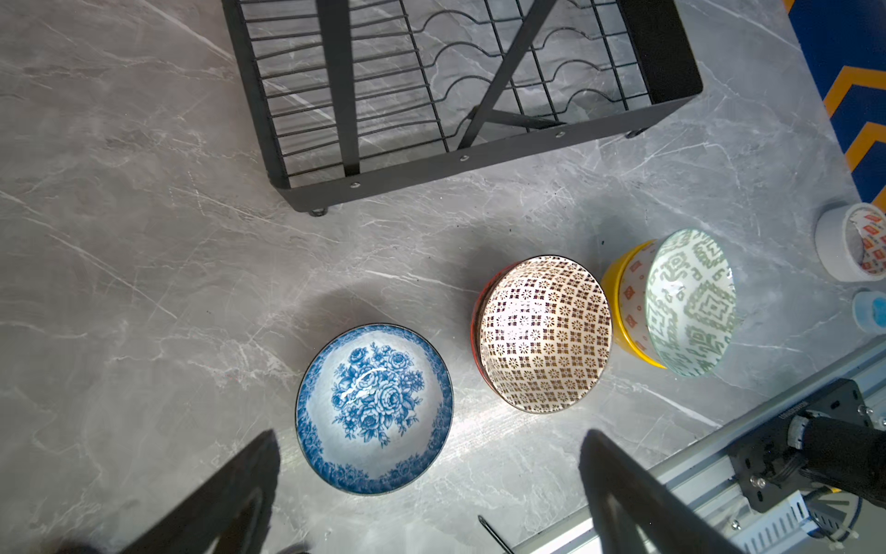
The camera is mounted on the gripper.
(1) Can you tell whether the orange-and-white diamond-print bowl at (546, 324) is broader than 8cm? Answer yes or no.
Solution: yes
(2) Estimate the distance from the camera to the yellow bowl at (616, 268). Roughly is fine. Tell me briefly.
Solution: Looks like 29cm.
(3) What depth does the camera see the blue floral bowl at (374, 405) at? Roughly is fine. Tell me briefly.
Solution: It's roughly 28cm from the lens.
